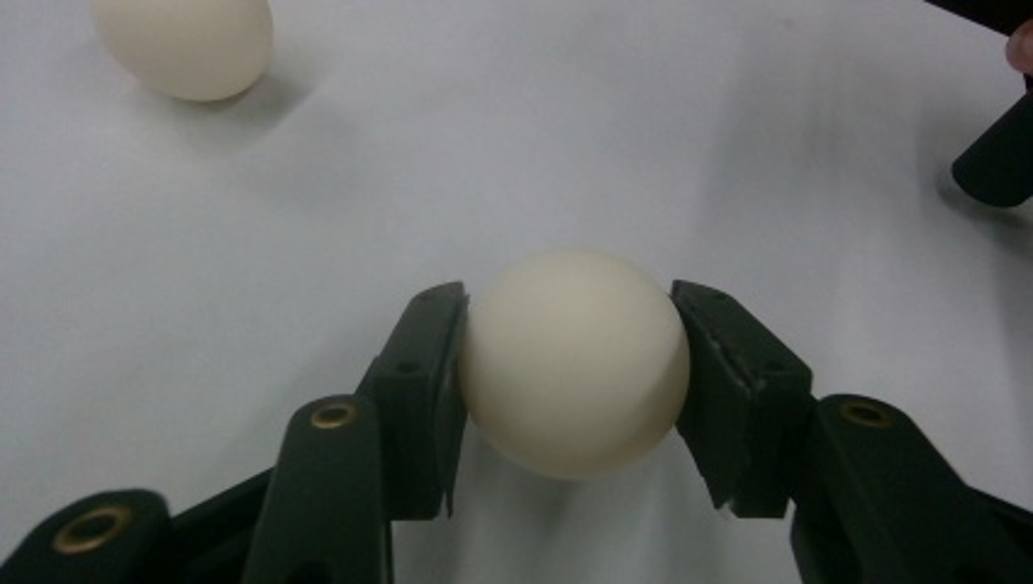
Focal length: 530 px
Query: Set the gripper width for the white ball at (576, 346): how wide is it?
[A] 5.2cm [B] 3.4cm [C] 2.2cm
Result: B
